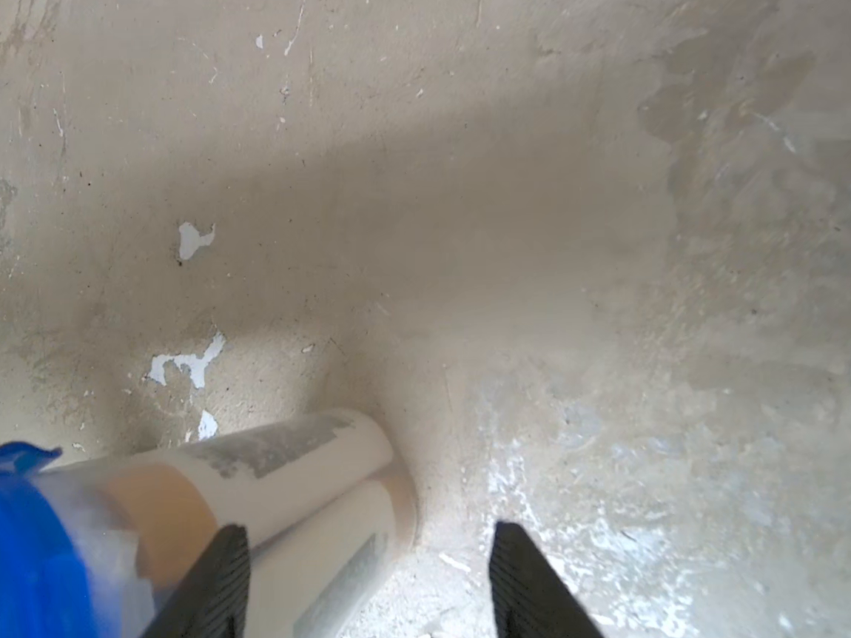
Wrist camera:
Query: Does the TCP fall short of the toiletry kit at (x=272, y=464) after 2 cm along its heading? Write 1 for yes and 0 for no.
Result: 1
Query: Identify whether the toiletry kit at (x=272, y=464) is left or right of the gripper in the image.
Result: left
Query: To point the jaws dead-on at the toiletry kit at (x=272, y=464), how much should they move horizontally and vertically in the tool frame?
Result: left 2.9 cm, down 3.1 cm
